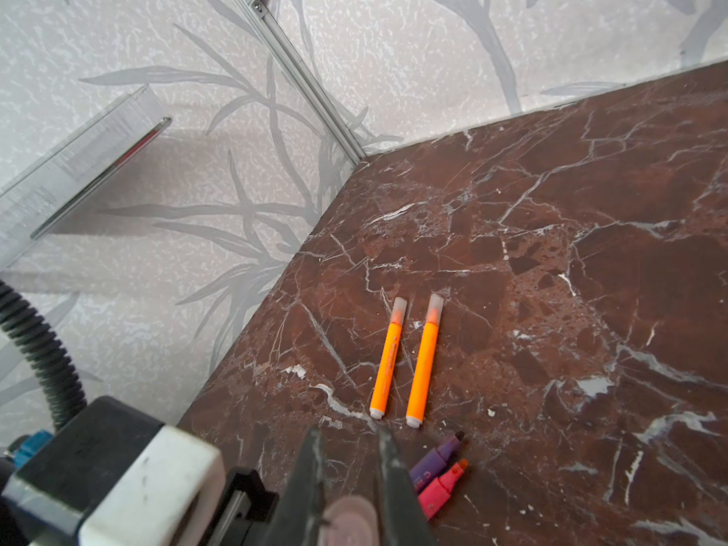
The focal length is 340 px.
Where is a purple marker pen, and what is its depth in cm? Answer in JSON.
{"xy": [434, 462], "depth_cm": 27.3}
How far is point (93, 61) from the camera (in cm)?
54.4
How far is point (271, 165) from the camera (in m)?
0.735
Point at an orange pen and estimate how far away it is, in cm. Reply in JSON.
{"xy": [427, 346], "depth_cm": 34.7}
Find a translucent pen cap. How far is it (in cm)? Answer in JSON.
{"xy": [434, 313], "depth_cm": 36.8}
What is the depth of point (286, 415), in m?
0.429
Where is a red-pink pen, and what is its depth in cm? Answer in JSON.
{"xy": [434, 497], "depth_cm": 25.8}
